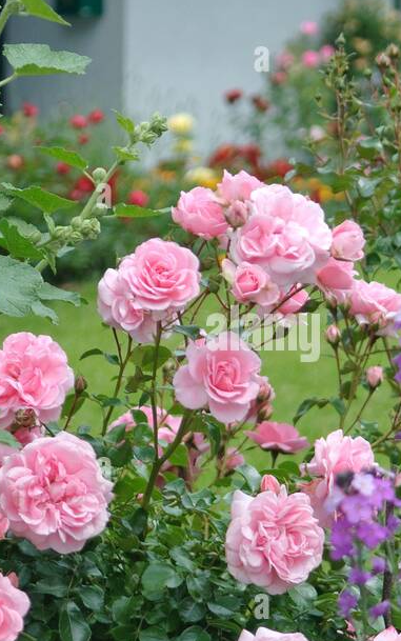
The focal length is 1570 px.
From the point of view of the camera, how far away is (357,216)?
10.8 ft

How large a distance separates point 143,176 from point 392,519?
7.43 m

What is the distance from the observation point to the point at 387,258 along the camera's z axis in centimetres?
318

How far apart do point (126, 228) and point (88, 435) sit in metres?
5.69

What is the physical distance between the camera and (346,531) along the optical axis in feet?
5.80

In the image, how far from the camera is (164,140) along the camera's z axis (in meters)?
9.96

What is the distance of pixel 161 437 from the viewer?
9.60 ft

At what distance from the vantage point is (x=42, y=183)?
8435mm

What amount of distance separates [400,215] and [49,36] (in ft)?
25.0

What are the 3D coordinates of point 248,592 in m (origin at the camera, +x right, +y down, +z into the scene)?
(0.08, 0.44, 2.56)

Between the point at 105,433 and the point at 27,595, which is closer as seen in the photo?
the point at 27,595

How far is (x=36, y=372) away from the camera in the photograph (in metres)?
2.39

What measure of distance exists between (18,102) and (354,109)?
7720 mm

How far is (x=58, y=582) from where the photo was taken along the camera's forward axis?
2.46m

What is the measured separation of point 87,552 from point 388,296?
0.66m

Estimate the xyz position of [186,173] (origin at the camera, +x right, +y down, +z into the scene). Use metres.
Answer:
(-0.08, -0.88, 9.43)

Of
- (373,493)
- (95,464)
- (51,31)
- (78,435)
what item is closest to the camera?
(373,493)

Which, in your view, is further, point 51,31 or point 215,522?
point 51,31

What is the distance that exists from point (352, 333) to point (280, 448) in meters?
0.25

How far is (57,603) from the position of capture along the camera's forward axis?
2454mm

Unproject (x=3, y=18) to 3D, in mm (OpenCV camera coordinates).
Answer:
(-276, -424, 2242)

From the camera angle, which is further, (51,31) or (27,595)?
(51,31)

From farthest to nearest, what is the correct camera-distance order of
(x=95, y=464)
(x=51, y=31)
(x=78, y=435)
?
(x=51, y=31) → (x=78, y=435) → (x=95, y=464)
